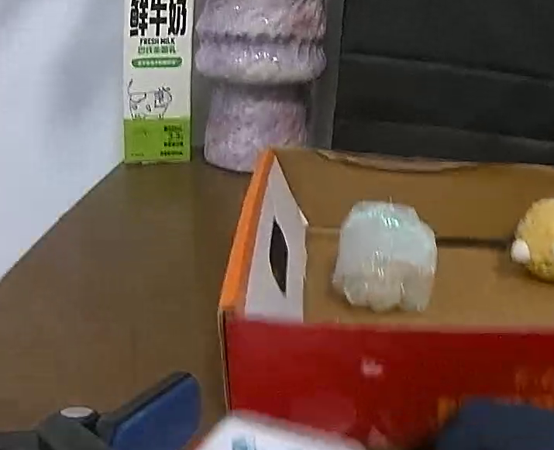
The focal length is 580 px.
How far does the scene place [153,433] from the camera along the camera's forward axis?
0.120 metres

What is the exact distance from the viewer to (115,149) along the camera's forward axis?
714 mm

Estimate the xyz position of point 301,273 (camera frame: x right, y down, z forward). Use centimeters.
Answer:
(1.5, 3.1, 36.7)

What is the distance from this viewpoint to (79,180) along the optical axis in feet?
2.419

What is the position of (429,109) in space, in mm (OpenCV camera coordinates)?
(145, -112, 537)

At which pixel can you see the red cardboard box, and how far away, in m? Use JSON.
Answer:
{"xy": [469, 375], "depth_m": 0.218}

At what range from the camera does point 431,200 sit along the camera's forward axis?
42.8 centimetres

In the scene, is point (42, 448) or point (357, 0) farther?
point (357, 0)

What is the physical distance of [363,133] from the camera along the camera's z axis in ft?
1.813

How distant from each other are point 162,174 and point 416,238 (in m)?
0.321

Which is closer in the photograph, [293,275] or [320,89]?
[293,275]

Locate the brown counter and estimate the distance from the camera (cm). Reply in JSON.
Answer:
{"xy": [81, 290], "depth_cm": 37.1}

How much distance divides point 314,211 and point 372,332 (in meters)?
0.232

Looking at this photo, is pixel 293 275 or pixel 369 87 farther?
pixel 369 87

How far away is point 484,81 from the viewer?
0.519 metres

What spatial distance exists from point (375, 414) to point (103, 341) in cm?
16.7

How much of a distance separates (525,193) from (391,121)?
0.170 metres

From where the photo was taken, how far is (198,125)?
64.4cm

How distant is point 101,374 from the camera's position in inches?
11.55
